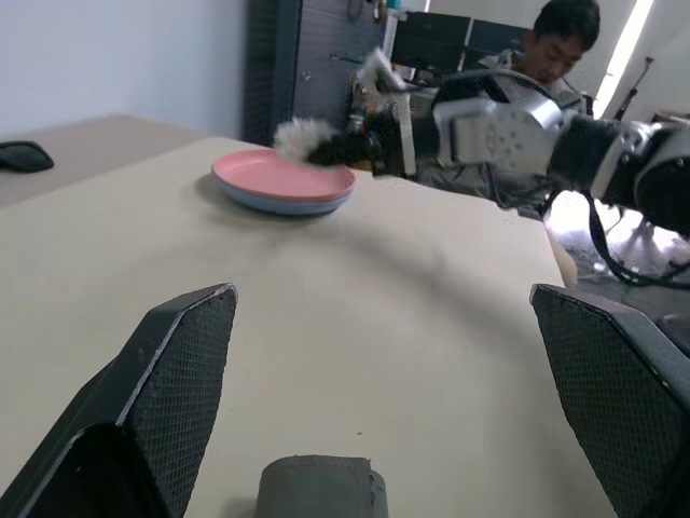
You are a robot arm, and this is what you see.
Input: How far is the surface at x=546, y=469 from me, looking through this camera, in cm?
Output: 25.6 cm
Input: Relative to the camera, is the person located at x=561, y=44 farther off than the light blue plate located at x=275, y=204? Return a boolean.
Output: true
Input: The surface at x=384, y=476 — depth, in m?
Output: 0.235 m
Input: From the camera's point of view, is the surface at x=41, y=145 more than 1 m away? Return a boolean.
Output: false
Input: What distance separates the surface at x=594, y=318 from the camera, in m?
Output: 0.078 m
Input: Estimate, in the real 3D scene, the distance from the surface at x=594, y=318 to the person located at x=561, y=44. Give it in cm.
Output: 121.2 cm
